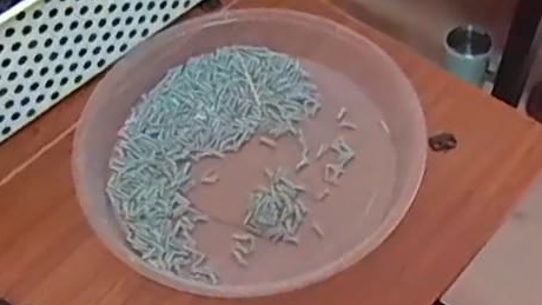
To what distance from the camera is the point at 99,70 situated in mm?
557

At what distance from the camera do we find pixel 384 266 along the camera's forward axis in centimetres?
44.5

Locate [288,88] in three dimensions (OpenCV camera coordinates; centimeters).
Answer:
(1.3, -4.9, 53.9)

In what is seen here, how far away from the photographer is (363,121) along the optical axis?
20.44 inches

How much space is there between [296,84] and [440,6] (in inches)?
36.89

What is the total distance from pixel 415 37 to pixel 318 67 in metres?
0.754

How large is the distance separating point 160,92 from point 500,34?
103.8 cm

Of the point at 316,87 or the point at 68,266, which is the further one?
the point at 316,87

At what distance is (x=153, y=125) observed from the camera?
52.7 cm

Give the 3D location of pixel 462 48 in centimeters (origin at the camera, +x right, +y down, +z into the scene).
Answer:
(25.8, -14.0, 95.8)

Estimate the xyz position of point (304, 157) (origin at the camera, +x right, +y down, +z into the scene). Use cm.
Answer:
(2.4, 0.3, 50.6)

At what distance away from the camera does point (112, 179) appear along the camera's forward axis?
1.643 feet

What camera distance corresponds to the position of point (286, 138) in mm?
516

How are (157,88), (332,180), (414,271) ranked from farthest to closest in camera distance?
(157,88), (332,180), (414,271)

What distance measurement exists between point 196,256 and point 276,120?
123 millimetres

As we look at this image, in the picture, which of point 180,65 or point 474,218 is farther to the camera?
point 180,65

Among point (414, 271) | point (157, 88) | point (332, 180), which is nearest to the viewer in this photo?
point (414, 271)

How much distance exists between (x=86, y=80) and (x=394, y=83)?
239 millimetres

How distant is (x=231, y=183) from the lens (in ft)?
1.631

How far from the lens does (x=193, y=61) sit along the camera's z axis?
0.557 m

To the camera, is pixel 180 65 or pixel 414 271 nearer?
pixel 414 271

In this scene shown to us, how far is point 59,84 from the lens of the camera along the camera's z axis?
0.533 m
